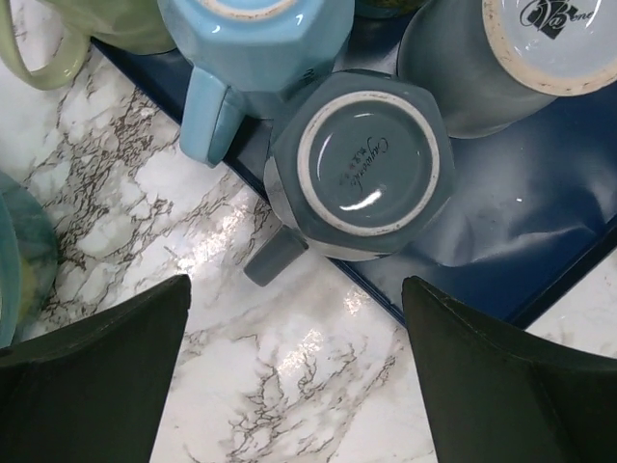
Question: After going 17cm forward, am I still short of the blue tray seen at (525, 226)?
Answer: No.

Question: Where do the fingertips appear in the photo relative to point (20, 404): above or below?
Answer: The fingertips appear above point (20, 404) in the photo.

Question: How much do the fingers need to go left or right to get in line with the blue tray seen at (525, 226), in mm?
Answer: 144mm to the right, roughly.

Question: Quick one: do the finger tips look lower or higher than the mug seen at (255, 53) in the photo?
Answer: In the photo, the finger tips appear lower than the mug seen at (255, 53).

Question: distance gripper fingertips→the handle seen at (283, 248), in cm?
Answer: Approximately 2.1cm.

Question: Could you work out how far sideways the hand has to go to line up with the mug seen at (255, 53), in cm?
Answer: From here, 1.2cm to the left.

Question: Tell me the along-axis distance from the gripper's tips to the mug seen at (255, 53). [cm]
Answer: Close to 4.7cm.

